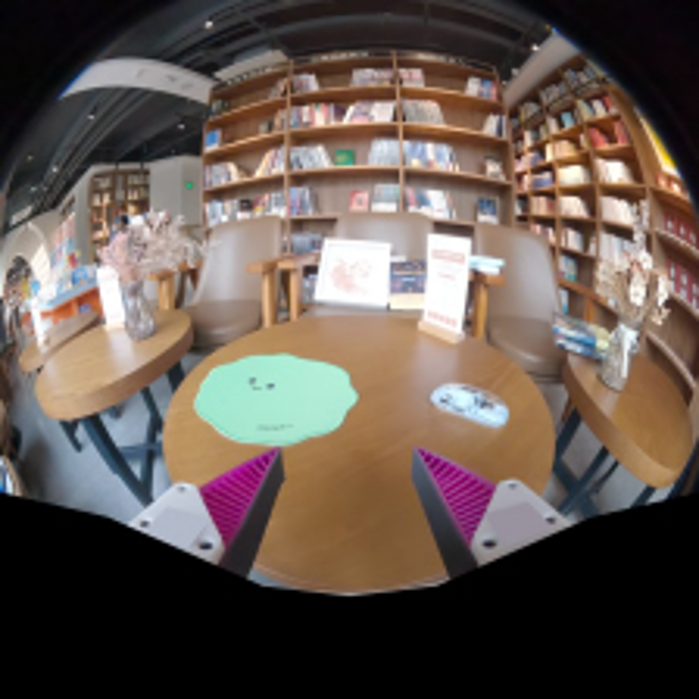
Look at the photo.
Q: I want to know how far the spot at pixel (182, 425) is from the camera. In cm, please. Answer in a sentence.
A: The image puts the spot at pixel (182, 425) at a depth of 31.0 centimetres.
Q: what depth is the spot at pixel (379, 329) at
In cm, please. Answer in a sentence.
A: The distance from the camera to the spot at pixel (379, 329) is 62.2 centimetres.
Q: Tell which is farther away: the spot at pixel (429, 176) or the spot at pixel (357, 126). Answer in a sentence.
A: Depth comparison of the spot at pixel (429, 176) and the spot at pixel (357, 126): the farther is the spot at pixel (429, 176).
